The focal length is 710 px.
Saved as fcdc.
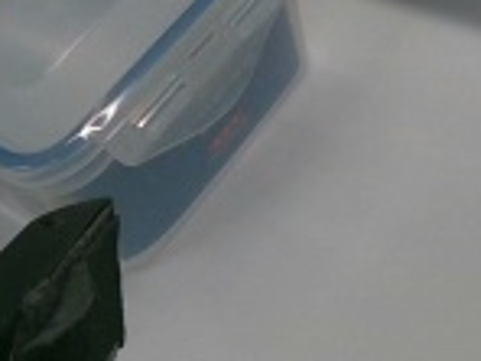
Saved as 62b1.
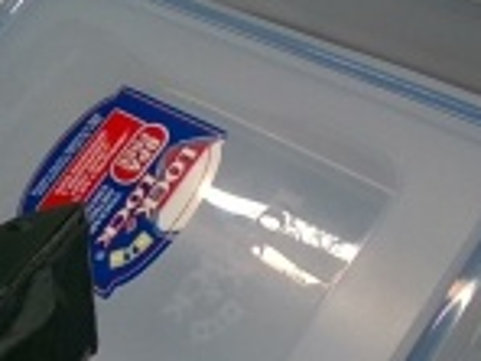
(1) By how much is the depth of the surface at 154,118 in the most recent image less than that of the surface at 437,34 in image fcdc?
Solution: 71 mm
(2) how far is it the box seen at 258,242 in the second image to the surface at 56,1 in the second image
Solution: About 127 mm
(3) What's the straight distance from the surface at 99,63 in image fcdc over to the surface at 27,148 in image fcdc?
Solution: About 30 mm
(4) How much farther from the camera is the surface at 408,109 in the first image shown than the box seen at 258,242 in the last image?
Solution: 87 mm
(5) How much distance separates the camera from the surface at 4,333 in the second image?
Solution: About 73 mm
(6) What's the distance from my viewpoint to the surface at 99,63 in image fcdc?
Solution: About 198 mm
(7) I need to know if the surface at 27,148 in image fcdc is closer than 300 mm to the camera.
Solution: Yes
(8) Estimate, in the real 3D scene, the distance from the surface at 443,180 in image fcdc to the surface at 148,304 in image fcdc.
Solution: About 105 mm
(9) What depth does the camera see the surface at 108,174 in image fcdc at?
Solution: About 203 mm
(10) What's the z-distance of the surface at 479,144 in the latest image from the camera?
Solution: About 154 mm
